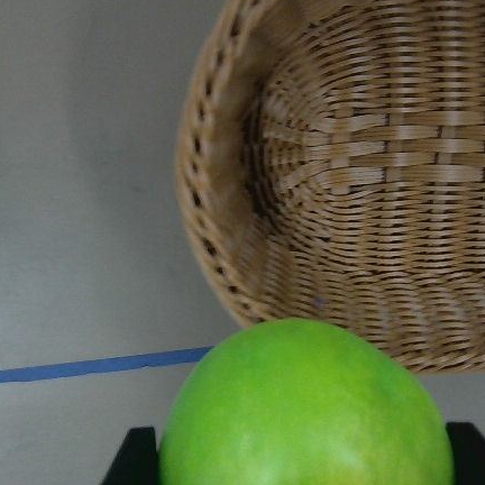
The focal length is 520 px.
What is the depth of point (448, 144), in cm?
32.9
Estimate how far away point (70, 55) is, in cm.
29.2
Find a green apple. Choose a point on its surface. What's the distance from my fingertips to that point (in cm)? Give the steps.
Where the fingertips would meet: at (297, 441), depth ≈ 16.0 cm
Green apple: at (298, 424), depth ≈ 13.8 cm
Forward = object depth − fingertip depth = 13.8 − 16.0 = -2.2 cm
Right of the fingertips ≈ -0.2 cm
Down from the fingertips ≈ -1.2 cm
Straight-line distance = √(forward² + right² + down²) = √((-2.2)² + (-0.2)² + (-1.2)²) = 2.5 cm
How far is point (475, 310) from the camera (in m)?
0.33
